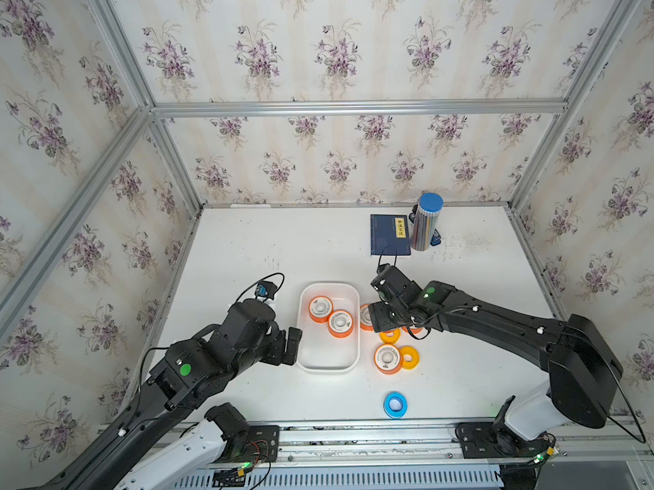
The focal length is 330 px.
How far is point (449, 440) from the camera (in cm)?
76.7
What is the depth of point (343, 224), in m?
1.178
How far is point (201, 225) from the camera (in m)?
1.177
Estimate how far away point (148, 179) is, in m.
0.974
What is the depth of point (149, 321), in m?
0.986
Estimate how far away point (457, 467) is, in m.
0.727
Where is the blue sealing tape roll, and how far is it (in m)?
(395, 405), 0.803 m
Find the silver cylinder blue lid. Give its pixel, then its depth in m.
(423, 218), 0.987 m
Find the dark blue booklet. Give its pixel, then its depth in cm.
(389, 233), 114.0 cm
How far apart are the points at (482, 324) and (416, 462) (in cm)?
42.1
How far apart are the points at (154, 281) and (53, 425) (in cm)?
42.3
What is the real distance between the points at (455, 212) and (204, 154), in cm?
90.2
